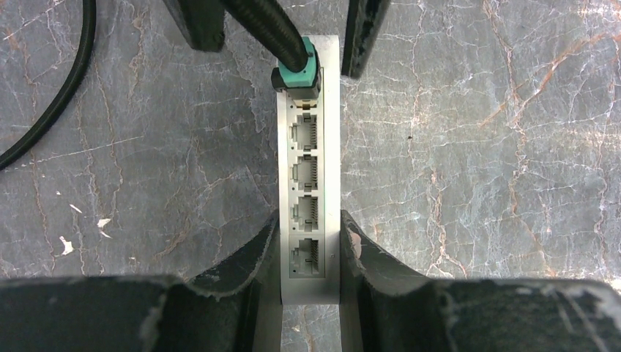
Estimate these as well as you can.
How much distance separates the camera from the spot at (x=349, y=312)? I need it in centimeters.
8.6 cm
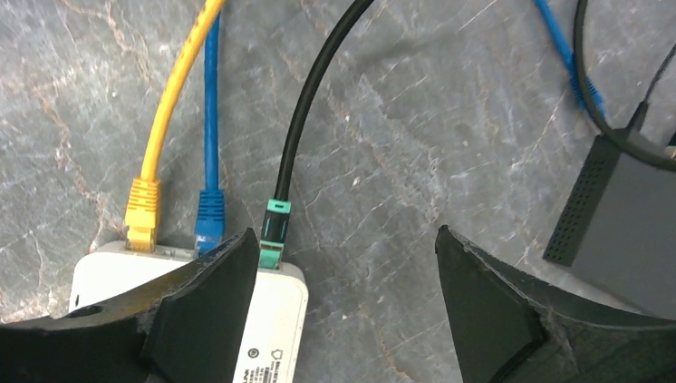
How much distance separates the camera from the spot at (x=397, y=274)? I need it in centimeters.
23.7 cm
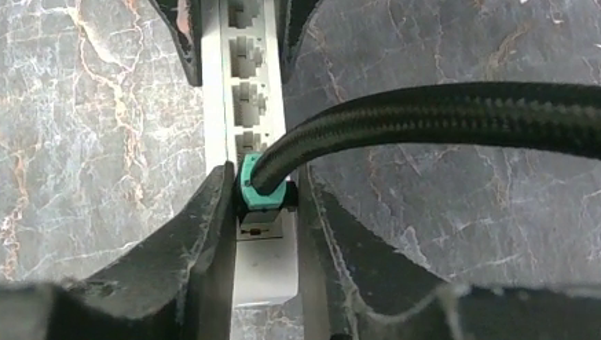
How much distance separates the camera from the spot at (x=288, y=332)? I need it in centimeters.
22.6 cm
